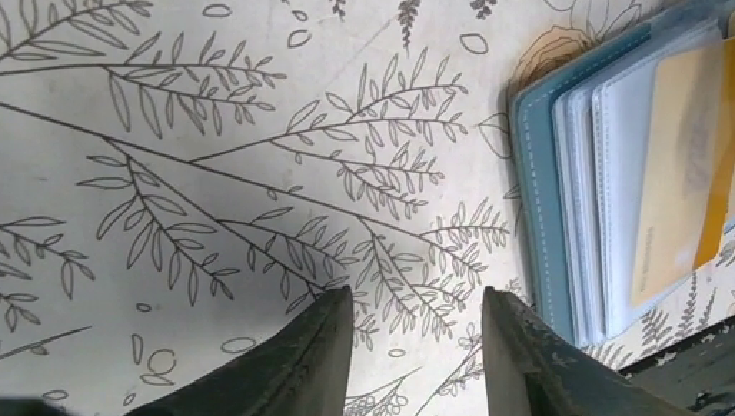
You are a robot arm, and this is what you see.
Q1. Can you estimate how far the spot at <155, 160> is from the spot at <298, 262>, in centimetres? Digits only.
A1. 4.0

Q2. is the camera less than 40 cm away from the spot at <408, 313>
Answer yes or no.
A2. Yes

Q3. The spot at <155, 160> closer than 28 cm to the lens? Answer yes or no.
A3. Yes

